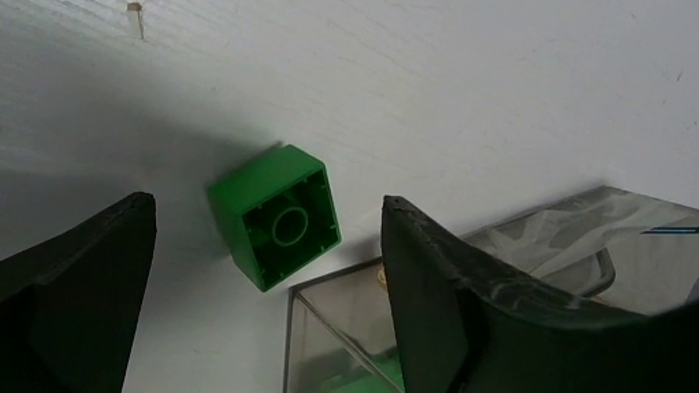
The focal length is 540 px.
Q: At what distance from the camera does the green lego near (272, 206) appear?
A) 0.766 meters
B) 0.351 meters
C) 0.161 meters
A: C
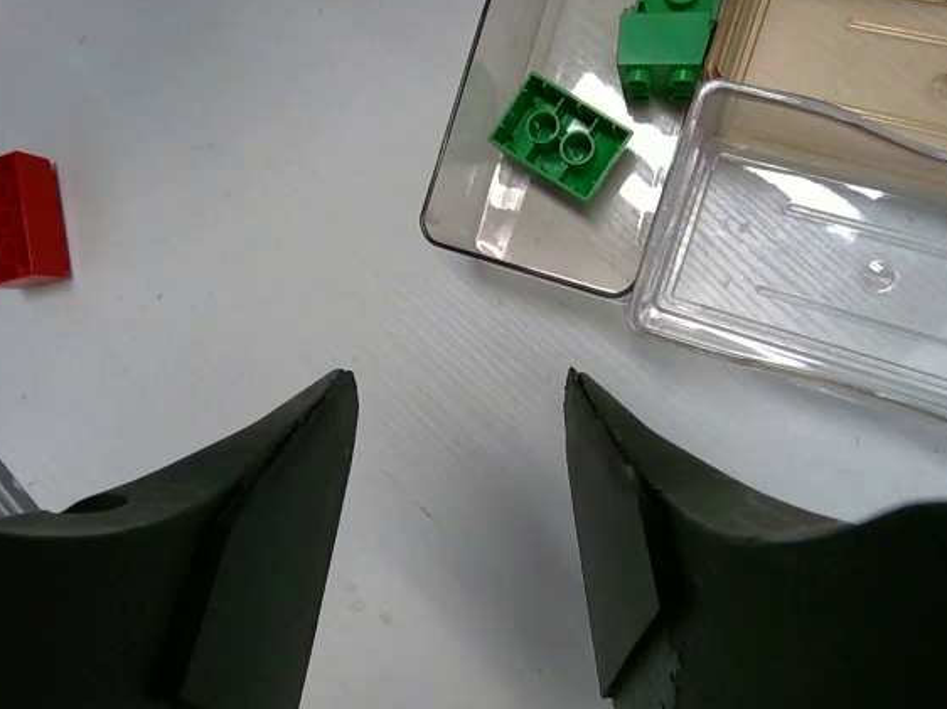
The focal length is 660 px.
Q: At what distance from the camera does the small green lego near (664, 36) appear?
A) 0.141 meters
B) 0.234 meters
A: B
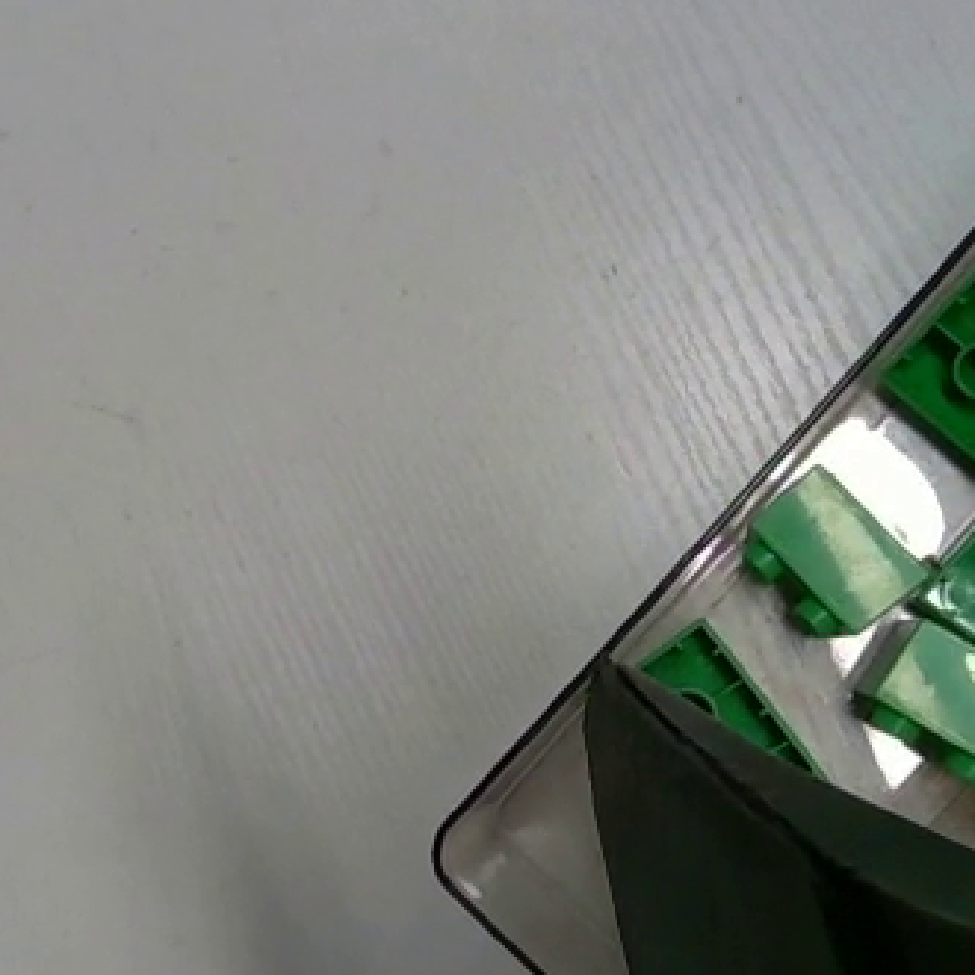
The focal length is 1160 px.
Q: At what distance from the camera does the green brick near (935, 692) appear?
A) 0.112 meters
B) 0.229 meters
C) 0.160 meters
A: B
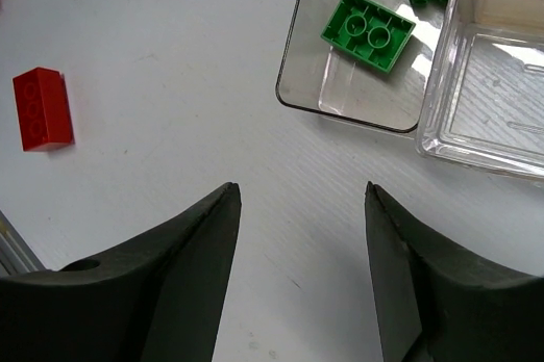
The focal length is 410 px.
Q: At what distance from the camera does the red lego near (42, 103) appear?
A) 0.547 meters
B) 0.326 meters
C) 0.194 meters
A: B
